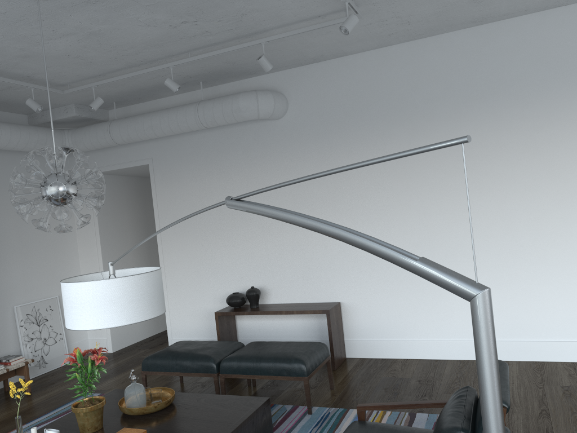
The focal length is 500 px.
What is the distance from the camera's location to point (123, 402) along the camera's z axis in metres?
3.53

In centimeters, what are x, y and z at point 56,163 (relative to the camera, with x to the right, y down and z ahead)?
(-136, -31, 293)

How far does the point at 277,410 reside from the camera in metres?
4.18

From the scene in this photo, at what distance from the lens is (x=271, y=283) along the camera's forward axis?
5.78 meters

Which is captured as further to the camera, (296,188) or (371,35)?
(296,188)

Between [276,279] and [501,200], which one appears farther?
[276,279]

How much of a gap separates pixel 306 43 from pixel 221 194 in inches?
82.0

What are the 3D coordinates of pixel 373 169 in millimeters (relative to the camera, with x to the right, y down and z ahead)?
(889, -487, 5239)

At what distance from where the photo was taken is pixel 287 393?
4.57m

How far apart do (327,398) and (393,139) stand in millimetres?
2613

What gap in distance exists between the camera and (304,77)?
216 inches

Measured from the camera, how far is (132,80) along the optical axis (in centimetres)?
534

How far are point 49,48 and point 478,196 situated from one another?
4.09m

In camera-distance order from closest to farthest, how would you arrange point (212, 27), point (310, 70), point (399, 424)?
point (399, 424) < point (212, 27) < point (310, 70)

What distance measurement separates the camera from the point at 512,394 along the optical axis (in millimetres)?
4016

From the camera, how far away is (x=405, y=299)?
17.0ft

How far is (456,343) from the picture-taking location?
16.4ft

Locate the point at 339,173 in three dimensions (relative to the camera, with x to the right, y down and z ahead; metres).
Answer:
(0.55, -0.46, 5.39)

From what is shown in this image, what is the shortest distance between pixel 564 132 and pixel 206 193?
12.6ft

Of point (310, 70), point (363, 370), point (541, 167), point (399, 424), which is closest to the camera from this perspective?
point (399, 424)

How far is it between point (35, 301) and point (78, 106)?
2454mm

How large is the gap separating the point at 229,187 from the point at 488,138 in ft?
9.46
